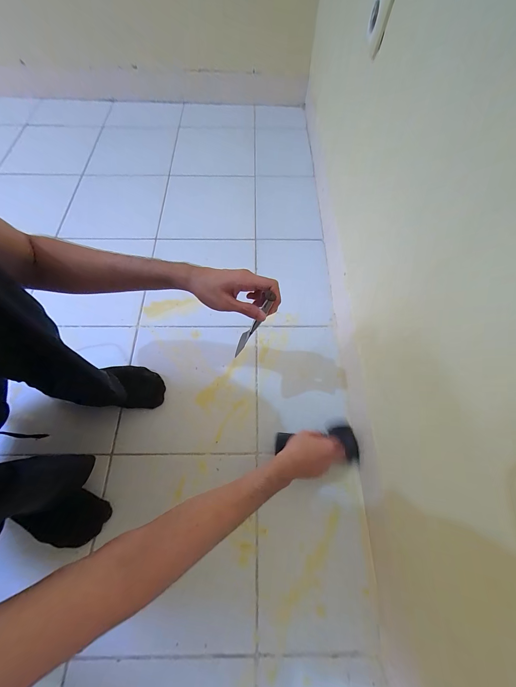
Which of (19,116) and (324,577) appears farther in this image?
(19,116)

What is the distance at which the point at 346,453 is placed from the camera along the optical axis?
54.6 cm

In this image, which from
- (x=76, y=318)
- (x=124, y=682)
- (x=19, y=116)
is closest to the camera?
(x=124, y=682)

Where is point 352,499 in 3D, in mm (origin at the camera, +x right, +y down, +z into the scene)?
(188, 311, 526)

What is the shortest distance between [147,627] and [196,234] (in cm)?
122.7

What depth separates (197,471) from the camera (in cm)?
54.1

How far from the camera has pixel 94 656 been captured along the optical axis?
42.1 cm

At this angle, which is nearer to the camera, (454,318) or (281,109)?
(454,318)

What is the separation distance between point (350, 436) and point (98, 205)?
134.4 cm

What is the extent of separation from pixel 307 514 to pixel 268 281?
0.45 meters

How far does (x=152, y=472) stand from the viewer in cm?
53.9

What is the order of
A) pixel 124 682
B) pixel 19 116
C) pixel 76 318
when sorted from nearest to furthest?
pixel 124 682
pixel 76 318
pixel 19 116

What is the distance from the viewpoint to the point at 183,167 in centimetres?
136.2

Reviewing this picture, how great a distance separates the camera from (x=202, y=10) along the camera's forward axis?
1.724ft

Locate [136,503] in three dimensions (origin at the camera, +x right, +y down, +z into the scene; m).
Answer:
(-0.234, 0.309, 0.510)

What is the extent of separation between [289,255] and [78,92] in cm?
136.9

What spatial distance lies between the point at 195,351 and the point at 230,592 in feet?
1.54

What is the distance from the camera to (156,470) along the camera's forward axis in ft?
1.77

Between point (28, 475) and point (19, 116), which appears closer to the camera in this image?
point (28, 475)

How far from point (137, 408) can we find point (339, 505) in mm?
467

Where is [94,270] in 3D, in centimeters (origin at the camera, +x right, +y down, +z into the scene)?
(-24.8, -11.1, 40.2)

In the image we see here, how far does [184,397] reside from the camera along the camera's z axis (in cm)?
59.9

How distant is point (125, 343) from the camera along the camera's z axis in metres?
0.65
